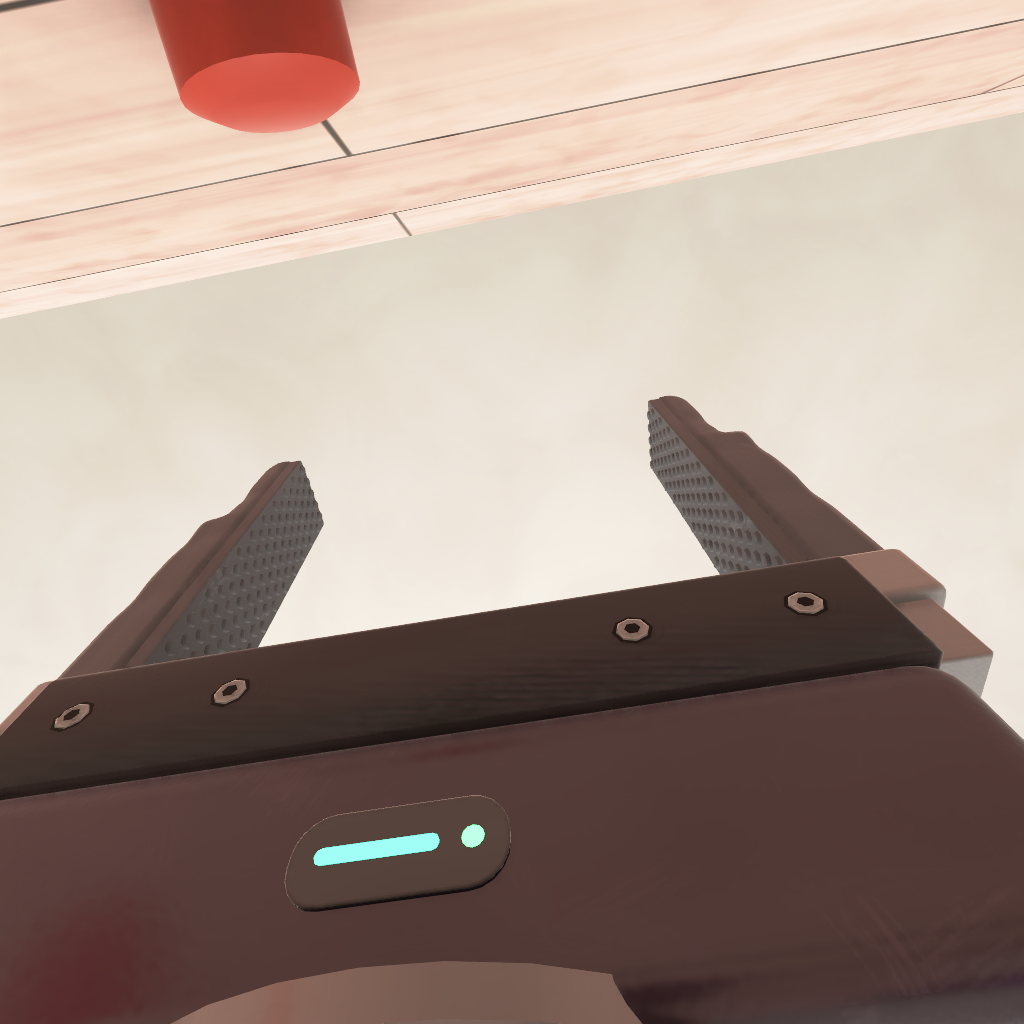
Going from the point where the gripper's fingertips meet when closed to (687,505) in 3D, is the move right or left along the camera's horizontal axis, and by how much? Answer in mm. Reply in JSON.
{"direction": "right", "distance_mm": 57}

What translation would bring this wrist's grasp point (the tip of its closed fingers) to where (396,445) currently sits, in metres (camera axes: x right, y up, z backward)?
(-0.219, 0.117, -0.947)

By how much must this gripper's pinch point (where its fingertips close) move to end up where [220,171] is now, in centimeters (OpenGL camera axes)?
(-10.1, 11.5, -3.2)

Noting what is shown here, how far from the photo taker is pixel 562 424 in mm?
1139

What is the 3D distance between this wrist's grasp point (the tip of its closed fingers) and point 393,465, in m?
0.99

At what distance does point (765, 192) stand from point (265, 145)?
1086 millimetres

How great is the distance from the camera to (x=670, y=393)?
1.13 m

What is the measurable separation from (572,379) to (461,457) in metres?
0.27

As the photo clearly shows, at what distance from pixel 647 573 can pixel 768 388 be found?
455 millimetres

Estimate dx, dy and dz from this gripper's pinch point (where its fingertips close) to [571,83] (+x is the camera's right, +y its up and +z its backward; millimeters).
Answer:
(32, 135, -15)

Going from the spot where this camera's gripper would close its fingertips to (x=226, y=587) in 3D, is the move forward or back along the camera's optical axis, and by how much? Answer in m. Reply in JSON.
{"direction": "back", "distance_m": 0.058}

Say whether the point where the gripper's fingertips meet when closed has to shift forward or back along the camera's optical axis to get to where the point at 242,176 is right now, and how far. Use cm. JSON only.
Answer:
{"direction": "forward", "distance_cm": 4.3}

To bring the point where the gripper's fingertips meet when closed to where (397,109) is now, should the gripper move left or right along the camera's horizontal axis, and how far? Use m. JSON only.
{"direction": "left", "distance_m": 0.028}

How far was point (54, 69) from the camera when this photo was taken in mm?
129

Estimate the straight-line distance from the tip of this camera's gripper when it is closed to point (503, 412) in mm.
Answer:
957

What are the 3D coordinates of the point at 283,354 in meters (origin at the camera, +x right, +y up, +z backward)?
(-0.427, 0.295, -1.064)

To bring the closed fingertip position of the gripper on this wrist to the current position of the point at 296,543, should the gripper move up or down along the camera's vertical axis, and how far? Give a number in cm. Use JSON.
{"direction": "down", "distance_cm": 2.5}

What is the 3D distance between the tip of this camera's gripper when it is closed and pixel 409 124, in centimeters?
13.1

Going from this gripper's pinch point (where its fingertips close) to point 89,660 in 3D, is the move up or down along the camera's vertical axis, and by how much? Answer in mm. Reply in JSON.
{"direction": "down", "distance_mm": 42}

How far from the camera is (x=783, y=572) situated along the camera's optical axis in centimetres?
7.4
